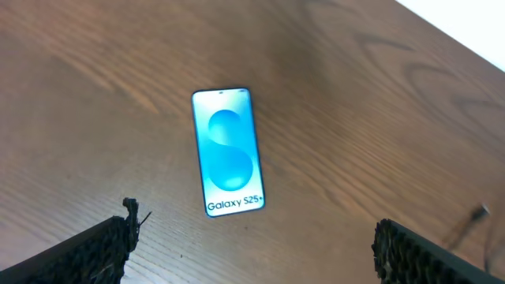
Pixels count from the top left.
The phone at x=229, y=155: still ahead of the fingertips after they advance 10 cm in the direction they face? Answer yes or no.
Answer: yes
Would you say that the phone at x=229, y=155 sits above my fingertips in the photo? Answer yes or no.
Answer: yes
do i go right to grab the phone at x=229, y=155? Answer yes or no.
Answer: no
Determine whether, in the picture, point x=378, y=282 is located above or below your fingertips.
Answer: below
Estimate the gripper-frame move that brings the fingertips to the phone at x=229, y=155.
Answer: 3.1 cm left, then 8.3 cm down, then 21.0 cm forward
